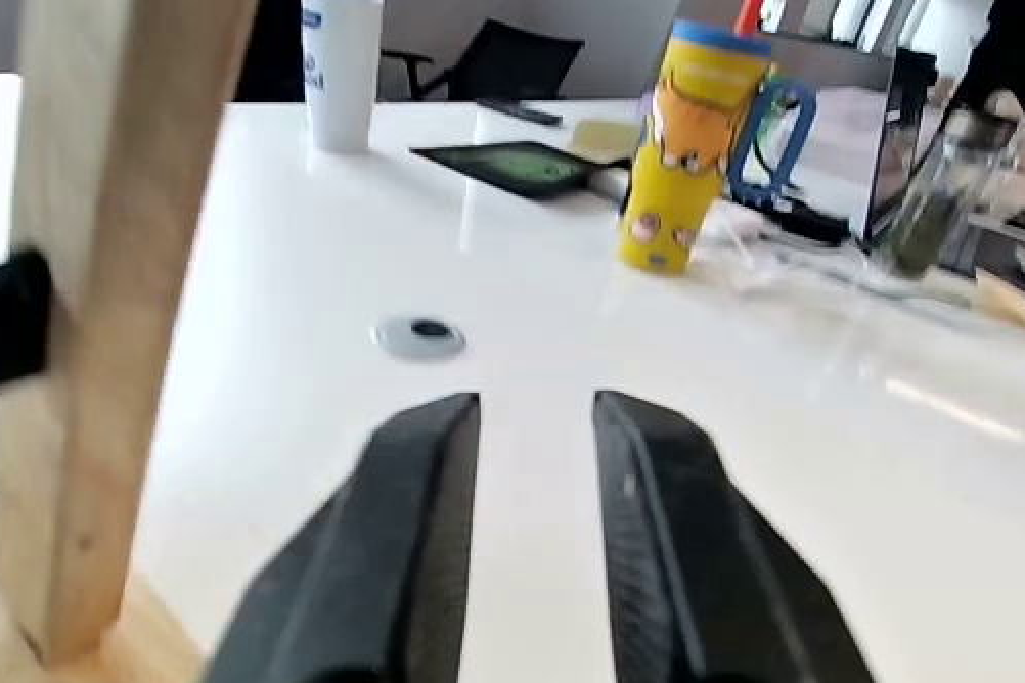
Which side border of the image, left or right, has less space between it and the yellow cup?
Right
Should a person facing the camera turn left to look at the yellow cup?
Yes
